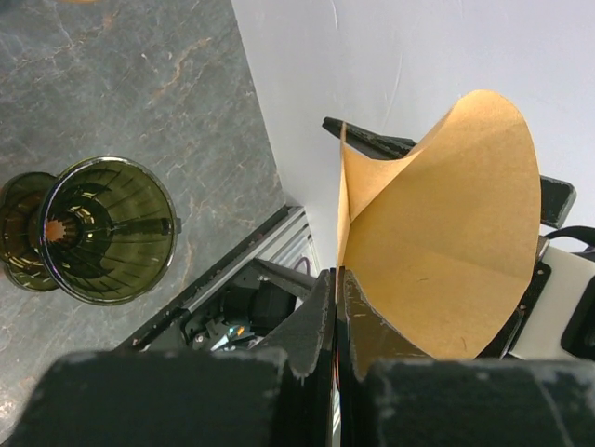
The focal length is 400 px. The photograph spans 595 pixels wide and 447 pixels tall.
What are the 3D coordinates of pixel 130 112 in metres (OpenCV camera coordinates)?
(-0.217, -0.146, 0.552)

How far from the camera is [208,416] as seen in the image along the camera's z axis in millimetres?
31

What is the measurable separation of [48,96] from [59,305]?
0.230m

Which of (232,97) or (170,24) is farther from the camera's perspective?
(232,97)

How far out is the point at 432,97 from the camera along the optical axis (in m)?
0.684

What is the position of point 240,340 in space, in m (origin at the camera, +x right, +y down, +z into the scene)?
(-0.098, 0.205, 0.719)

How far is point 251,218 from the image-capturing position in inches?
30.31

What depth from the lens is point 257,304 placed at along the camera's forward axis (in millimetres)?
630

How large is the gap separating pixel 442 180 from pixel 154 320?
517 millimetres

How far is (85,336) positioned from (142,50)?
1.232ft

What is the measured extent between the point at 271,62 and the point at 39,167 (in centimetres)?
46.6

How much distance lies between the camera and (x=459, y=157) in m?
0.165

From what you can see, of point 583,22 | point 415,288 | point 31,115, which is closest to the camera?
point 415,288

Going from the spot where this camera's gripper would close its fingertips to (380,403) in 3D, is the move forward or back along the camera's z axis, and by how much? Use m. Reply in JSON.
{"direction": "back", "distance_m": 0.117}

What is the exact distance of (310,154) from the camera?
2.733 ft

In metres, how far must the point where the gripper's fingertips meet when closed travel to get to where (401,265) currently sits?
0.032

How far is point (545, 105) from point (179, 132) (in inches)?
22.68

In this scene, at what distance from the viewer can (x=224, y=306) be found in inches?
26.60

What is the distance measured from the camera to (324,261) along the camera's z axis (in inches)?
38.76

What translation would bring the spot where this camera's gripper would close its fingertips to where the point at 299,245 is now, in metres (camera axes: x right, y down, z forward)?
(-0.007, 0.030, 0.765)

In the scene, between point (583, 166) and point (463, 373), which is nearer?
point (463, 373)

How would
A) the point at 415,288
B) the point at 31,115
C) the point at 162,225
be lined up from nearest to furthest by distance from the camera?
the point at 415,288 < the point at 162,225 < the point at 31,115

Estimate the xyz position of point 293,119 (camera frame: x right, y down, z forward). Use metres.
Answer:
(-0.006, -0.208, 0.811)

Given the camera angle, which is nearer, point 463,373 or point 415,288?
point 463,373

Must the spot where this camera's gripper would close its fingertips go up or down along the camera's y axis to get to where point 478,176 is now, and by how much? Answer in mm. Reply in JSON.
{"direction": "up", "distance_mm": 39}

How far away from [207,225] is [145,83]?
228 mm

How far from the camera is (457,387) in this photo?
0.098 ft
